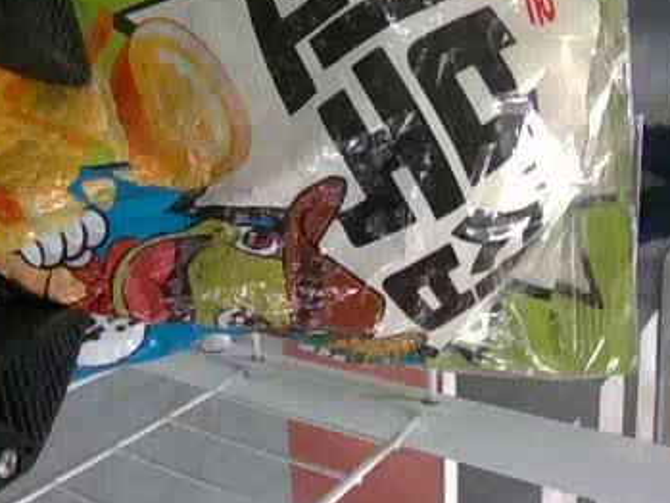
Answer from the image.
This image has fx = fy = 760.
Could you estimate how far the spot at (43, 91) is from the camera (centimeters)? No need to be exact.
14 cm.
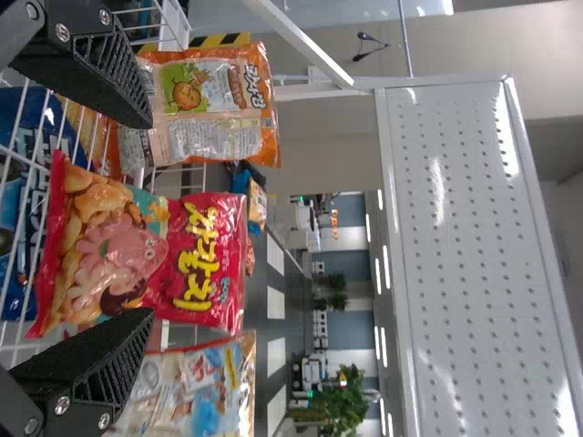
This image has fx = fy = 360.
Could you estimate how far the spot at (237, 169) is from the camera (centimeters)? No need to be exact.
163 cm.
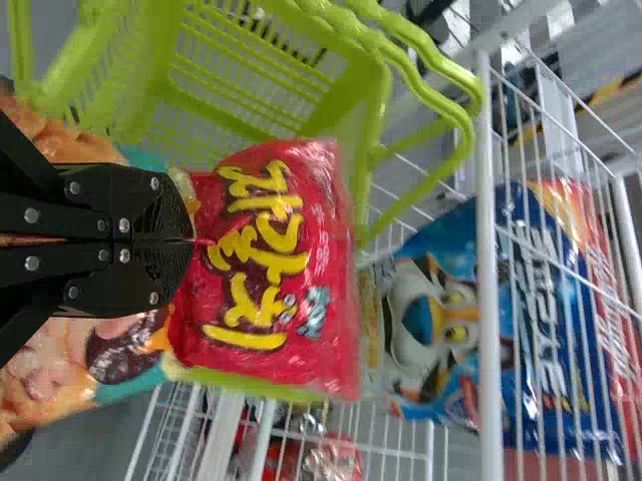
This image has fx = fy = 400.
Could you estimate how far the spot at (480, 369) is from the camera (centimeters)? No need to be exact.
23 cm.
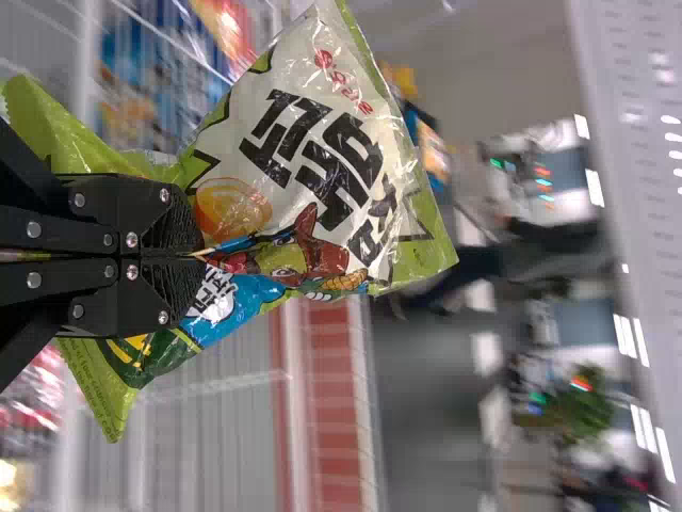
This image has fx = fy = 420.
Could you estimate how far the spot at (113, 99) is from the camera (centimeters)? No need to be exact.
49 cm.
